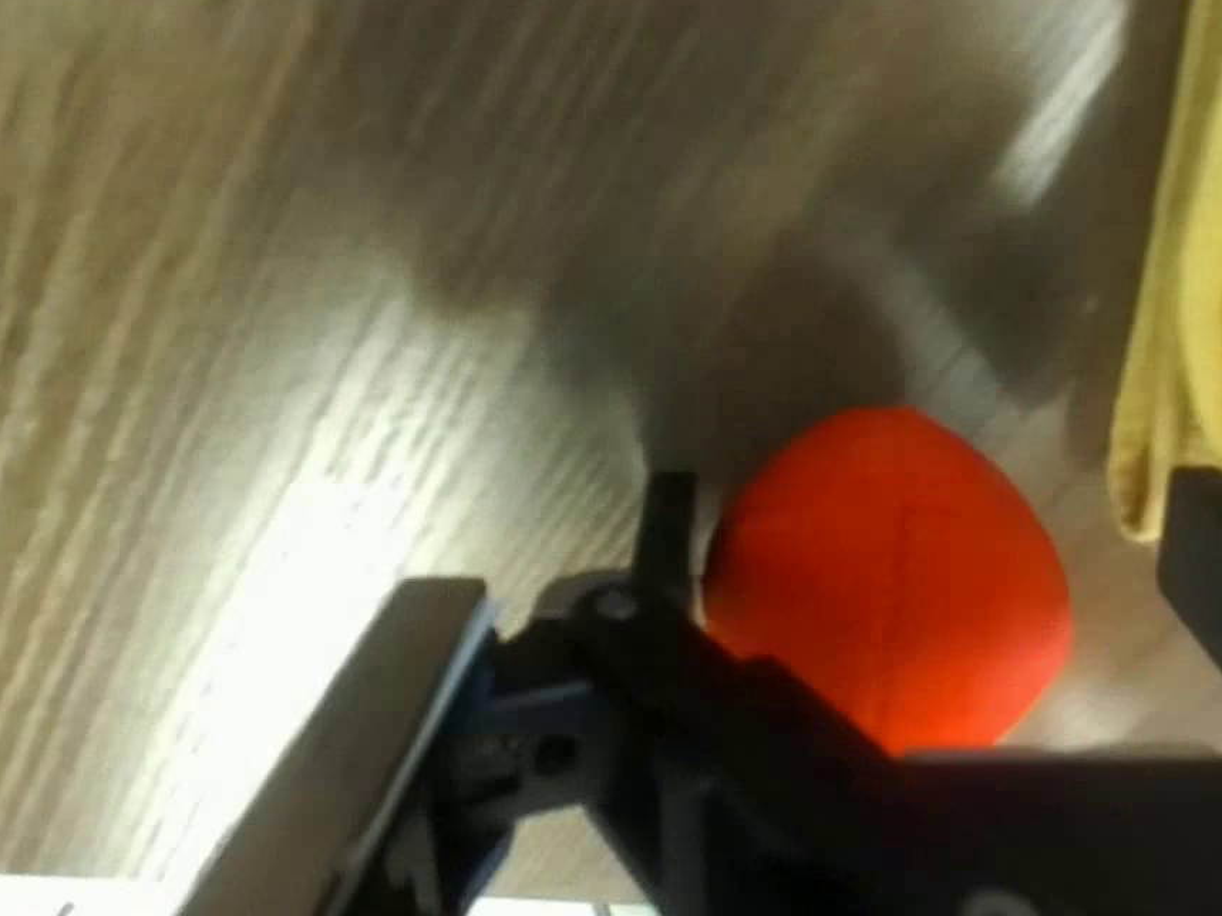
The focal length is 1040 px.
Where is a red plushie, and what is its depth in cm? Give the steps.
Location: (896, 576)
Edge pixels: (747, 482), (1056, 677)
Apparent span = √((1056 - 747)² + (677 - 482)²) = 365 px
True span ≈ 5.1 cm
Depth = focal length × true span / apparent span = 1040 × 5.1 / 365 = 14.5 cm
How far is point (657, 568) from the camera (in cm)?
12.8
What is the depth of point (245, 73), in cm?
10.9
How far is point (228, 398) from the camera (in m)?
0.135
